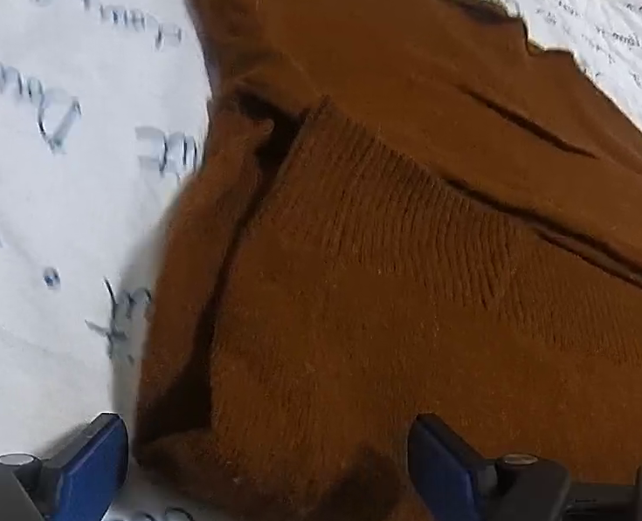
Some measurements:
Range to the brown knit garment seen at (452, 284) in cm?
Roughly 23.9 centimetres.
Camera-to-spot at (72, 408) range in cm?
Roughly 14.9 centimetres.
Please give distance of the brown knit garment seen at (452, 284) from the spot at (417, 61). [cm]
Roughly 14.8 centimetres.
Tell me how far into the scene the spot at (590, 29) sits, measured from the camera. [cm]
Roughly 61.0 centimetres.
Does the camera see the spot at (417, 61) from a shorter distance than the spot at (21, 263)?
No.
